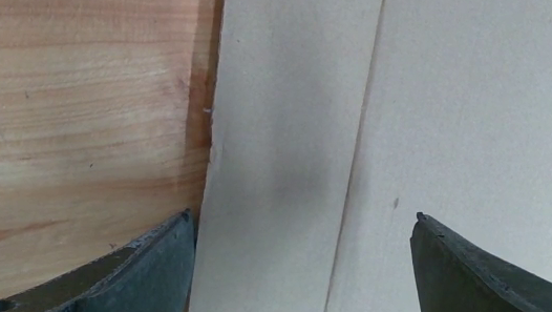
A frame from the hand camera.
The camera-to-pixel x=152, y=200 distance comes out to 147mm.
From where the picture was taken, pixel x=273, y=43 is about 160mm away.
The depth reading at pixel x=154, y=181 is 146mm.
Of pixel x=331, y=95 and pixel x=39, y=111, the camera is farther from pixel x=331, y=95.
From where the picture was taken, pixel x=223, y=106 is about 154mm away.
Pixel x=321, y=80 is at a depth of 170mm.
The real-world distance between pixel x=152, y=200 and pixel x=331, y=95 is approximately 75mm.
